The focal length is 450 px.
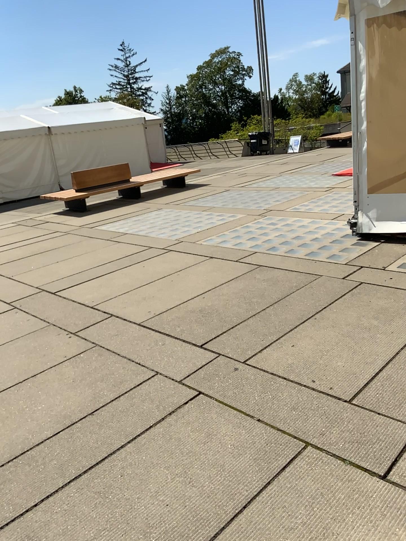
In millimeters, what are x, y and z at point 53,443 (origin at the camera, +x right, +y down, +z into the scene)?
(-795, 956, 2412)

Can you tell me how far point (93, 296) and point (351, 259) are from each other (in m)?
2.68

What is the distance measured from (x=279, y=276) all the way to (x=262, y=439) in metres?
2.38

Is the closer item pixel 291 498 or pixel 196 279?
pixel 291 498

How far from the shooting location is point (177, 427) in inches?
96.1

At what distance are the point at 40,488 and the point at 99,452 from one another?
32 cm

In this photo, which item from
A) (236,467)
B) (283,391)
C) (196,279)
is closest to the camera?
(236,467)

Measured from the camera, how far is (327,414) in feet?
7.82

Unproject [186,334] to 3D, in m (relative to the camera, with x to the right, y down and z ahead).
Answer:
(-0.12, 0.53, 3.48)

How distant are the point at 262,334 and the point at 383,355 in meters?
0.85

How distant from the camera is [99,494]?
6.68 feet

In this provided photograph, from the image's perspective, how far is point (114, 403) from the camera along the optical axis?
271 cm

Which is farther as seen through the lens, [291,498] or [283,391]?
[283,391]

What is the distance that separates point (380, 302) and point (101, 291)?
8.87ft

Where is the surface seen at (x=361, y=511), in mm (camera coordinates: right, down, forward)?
(634, 981, 1798)

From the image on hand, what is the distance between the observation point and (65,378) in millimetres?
3074

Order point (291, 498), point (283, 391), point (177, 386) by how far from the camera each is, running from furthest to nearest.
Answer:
point (177, 386)
point (283, 391)
point (291, 498)

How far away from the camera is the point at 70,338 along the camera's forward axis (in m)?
3.70

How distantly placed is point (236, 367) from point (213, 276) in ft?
6.12

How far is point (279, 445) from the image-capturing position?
2201 mm

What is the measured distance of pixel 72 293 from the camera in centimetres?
475

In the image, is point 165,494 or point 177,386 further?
point 177,386

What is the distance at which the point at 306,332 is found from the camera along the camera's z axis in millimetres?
3297
